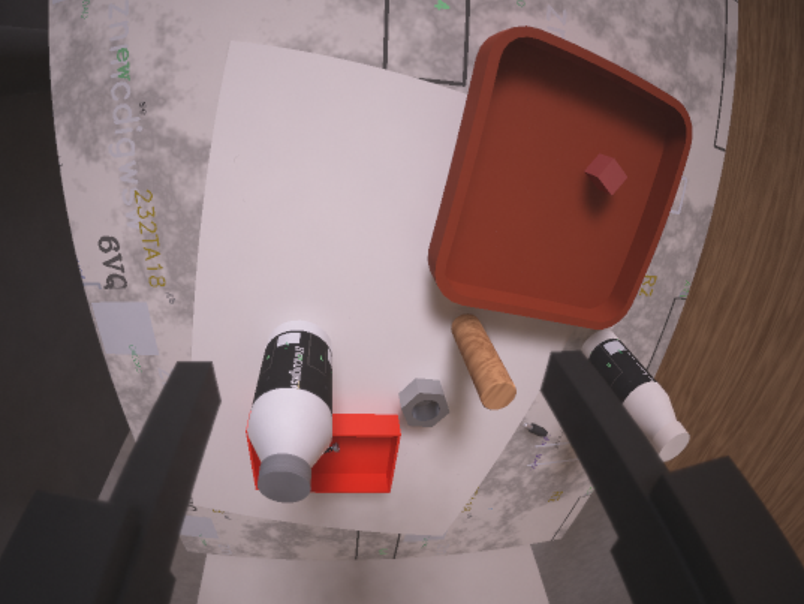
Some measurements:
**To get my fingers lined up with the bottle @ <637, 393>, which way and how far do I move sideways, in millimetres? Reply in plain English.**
For the bottle @ <637, 393>: 220 millimetres to the right.

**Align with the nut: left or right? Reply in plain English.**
Hmm, right.

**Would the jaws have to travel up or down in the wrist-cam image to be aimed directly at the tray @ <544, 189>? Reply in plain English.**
Looks like up.

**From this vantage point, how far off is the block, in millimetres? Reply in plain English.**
Depth: 248 millimetres.

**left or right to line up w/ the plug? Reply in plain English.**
The plug? right.

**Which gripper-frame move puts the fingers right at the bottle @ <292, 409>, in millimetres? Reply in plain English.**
To get to the bottle @ <292, 409>: 40 millimetres to the left, 103 millimetres down and 106 millimetres forward.

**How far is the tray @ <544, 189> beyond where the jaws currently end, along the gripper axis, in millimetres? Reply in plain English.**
About 203 millimetres along the axis.

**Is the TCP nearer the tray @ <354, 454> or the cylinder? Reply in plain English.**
Should be the cylinder.

